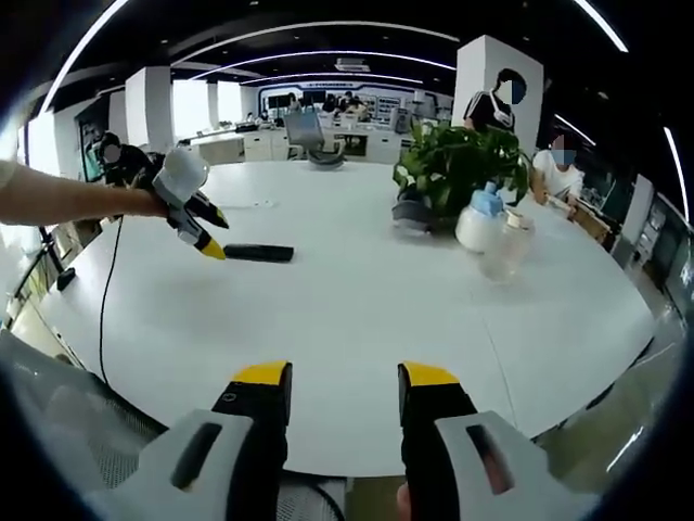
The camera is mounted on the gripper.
What's the depth of the bottle at (476, 224) in this frame, in feet? Just the number.
Answer:
1.4
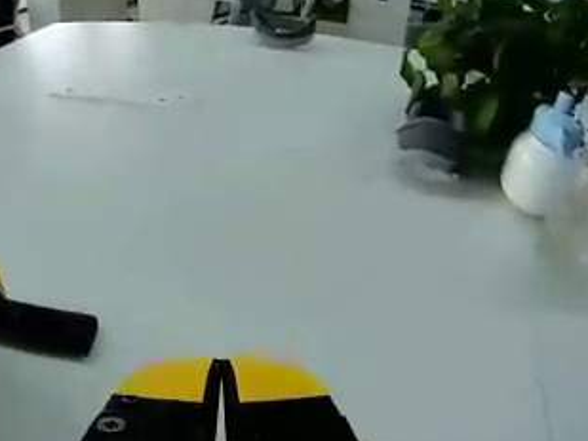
What's the depth of the white bottle at (539, 175) in this frame, in feet? Just the number.
Answer:
1.5
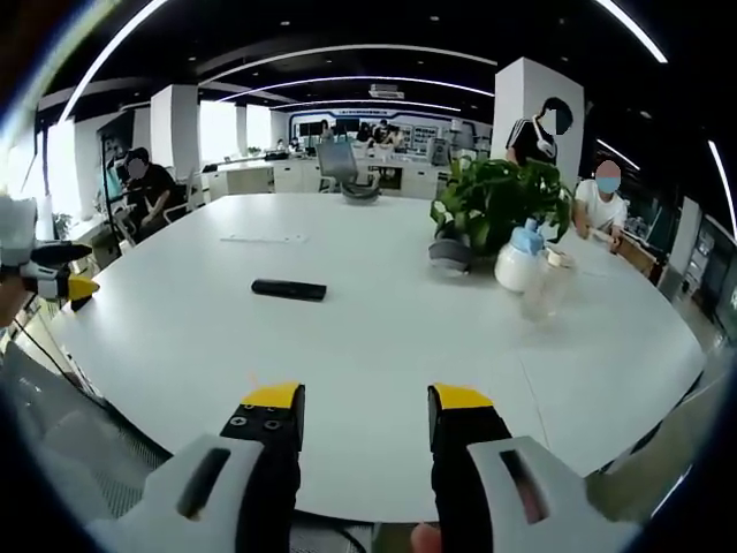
What's the depth of the table at (380, 334) in this frame, in feet? Just the number.
Answer:
1.2
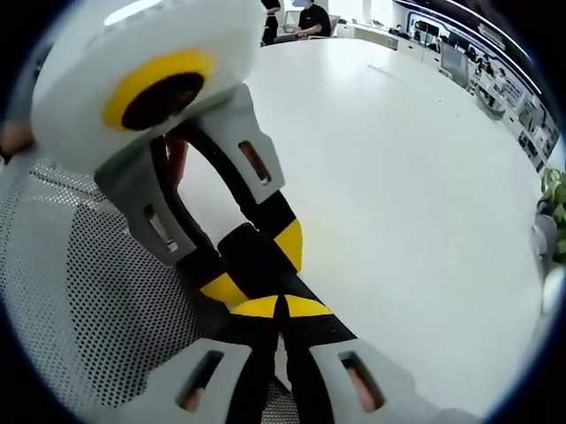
What's the depth of the remote at (254, 254) in this frame, in feet? Just the number.
Answer:
0.4
